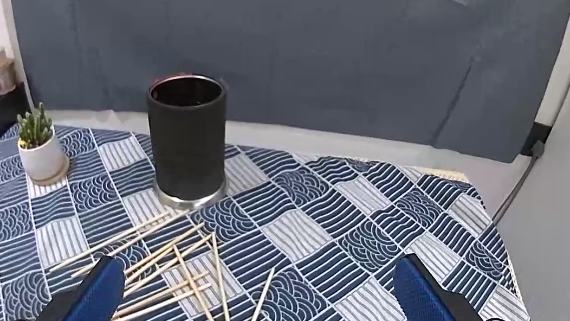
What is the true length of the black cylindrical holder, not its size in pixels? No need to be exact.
Around 19 centimetres
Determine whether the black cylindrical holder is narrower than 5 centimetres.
No
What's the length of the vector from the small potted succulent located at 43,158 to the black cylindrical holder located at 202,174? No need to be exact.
Around 27 centimetres
